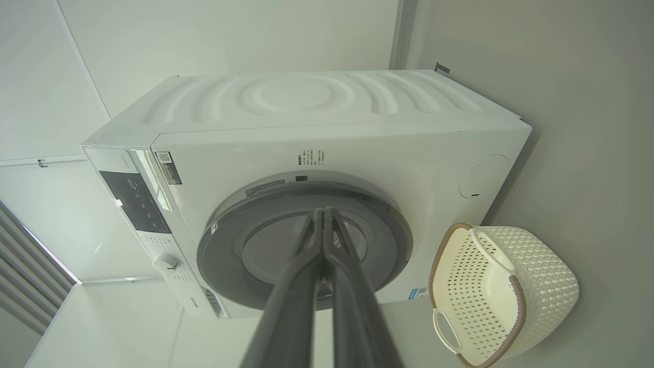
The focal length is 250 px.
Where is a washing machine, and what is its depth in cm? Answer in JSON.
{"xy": [235, 151], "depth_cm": 39.8}
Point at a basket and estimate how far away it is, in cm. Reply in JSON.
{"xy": [491, 308], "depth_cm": 59.7}
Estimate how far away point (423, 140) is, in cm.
42.9
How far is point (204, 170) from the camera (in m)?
0.415
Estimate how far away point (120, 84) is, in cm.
87.5
